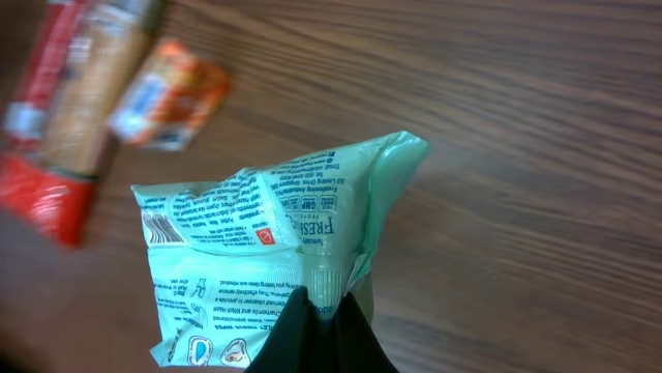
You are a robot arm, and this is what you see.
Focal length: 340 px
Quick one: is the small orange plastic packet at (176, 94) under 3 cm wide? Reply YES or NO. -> NO.
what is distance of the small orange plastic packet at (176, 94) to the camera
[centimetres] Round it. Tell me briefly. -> The small orange plastic packet at (176, 94) has a depth from the camera of 22 cm.
